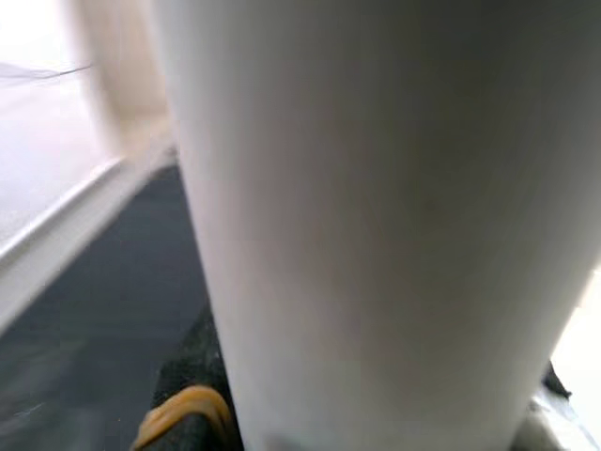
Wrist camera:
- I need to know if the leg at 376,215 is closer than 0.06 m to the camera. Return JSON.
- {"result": true}
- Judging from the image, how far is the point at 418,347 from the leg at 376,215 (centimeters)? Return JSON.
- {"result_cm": 2.0}
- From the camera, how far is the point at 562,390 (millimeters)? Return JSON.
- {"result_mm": 63}
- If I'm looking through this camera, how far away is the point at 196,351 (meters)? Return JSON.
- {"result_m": 0.067}
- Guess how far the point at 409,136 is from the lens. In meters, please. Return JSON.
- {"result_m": 0.039}
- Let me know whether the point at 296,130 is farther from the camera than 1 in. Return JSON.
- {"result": true}
